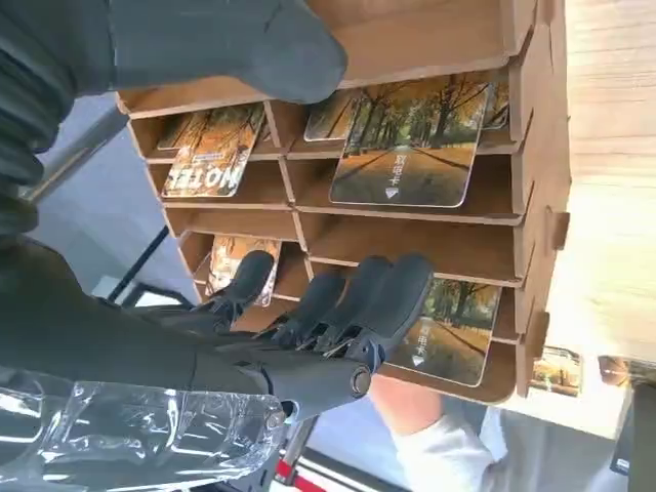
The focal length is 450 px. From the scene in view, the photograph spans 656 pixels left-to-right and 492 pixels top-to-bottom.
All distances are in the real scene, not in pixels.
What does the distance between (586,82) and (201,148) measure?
7.30 inches

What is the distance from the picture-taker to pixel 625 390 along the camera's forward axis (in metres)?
0.401

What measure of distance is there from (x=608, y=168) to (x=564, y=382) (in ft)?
0.934

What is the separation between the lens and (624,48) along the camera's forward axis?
185mm

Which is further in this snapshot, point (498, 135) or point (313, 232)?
point (313, 232)

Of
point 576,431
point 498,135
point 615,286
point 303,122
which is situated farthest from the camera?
point 576,431

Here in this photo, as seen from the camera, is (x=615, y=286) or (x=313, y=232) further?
(x=615, y=286)

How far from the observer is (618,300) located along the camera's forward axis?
30.9 centimetres

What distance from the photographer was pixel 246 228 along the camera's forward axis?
0.233 m

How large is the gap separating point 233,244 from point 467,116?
14.4 centimetres

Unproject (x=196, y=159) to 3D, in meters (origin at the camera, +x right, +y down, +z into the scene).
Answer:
(-0.065, -0.043, 0.220)

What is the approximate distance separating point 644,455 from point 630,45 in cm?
30.8

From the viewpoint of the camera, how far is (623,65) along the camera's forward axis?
0.623 ft

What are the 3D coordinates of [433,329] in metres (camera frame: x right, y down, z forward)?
(0.045, 0.036, 0.190)

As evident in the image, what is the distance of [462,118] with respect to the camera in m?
0.149

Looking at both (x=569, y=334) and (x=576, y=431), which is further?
(x=576, y=431)

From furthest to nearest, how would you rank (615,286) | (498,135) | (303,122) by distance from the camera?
(615,286)
(303,122)
(498,135)

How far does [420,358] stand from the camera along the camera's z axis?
0.188 metres

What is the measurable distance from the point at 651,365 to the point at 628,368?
0.020 m

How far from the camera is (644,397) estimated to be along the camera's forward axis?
36.6 centimetres

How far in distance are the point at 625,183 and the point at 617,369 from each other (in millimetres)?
223

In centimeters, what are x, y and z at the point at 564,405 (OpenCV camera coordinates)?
(25.8, 17.4, 47.5)

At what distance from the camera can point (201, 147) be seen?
0.222 meters
